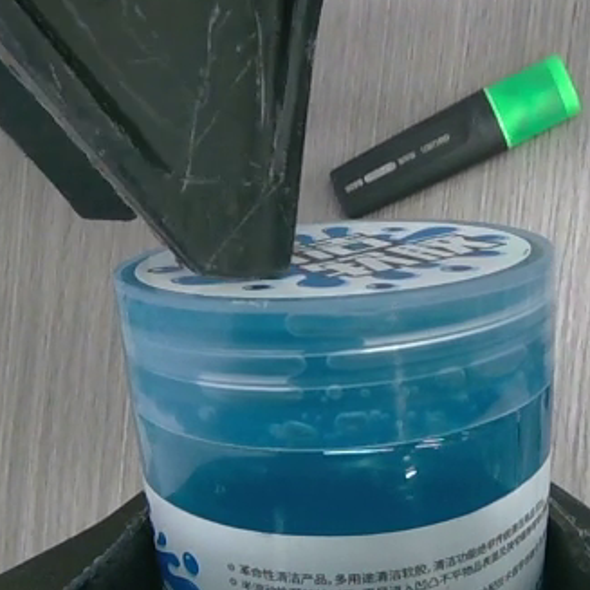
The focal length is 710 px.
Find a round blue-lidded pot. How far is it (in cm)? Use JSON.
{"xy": [343, 414], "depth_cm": 8.2}
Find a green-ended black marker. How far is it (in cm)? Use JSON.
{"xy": [507, 112], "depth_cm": 28.4}
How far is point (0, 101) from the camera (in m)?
0.147
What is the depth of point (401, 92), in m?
0.308
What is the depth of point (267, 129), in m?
0.084
